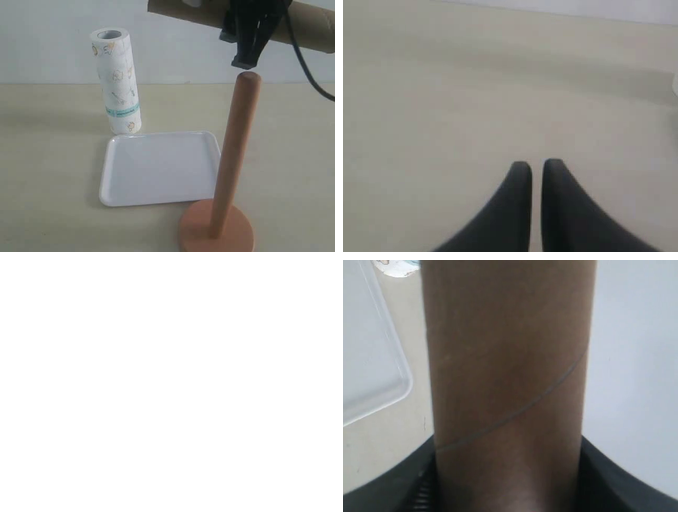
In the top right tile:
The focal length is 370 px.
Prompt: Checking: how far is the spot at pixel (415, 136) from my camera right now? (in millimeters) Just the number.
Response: 370

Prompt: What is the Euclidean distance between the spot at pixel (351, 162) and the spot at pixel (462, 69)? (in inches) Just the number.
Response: 7.2

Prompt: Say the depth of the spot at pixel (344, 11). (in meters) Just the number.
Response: 0.590

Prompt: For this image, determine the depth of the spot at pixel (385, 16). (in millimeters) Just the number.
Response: 582

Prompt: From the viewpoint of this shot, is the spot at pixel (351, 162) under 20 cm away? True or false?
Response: False.

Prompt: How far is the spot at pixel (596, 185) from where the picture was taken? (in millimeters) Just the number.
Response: 326

